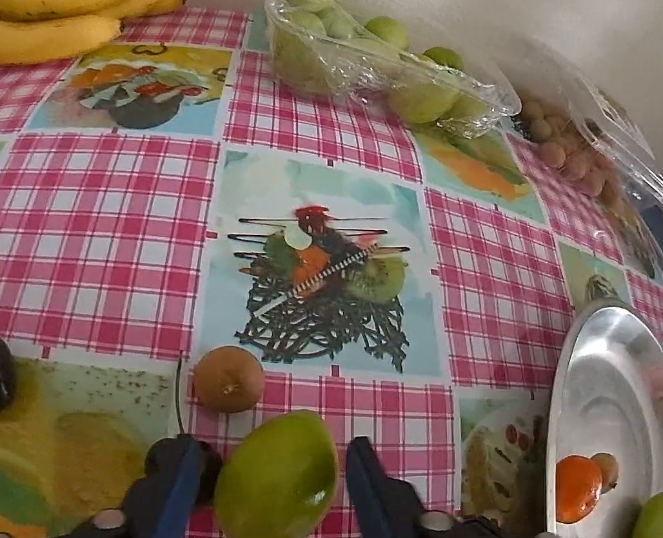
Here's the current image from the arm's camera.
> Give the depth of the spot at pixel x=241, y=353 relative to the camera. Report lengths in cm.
13.9 cm
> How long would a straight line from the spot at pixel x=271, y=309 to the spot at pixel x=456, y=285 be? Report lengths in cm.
10.9 cm
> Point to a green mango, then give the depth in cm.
x=278, y=483, 10.8 cm
